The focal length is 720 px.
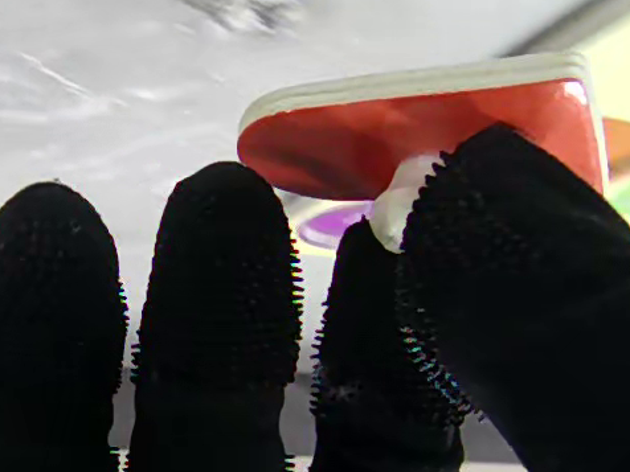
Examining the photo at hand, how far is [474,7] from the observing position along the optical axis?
138 millimetres

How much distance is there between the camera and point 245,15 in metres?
0.131

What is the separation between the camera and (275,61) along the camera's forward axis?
5.77 inches

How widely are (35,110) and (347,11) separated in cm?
6.9

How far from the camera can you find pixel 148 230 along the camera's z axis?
238mm

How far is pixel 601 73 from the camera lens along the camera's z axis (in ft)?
0.510

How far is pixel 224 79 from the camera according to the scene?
0.495ft

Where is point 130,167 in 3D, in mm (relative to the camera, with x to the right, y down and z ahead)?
(-49, -18, 188)

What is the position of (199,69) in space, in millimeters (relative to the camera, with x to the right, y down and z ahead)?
(-23, -32, 146)

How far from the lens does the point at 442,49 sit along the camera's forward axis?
0.492 ft

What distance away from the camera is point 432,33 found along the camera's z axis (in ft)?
0.474

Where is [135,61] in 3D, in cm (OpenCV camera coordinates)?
(-3.5, -3.3, 14.0)

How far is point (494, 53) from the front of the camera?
0.153m
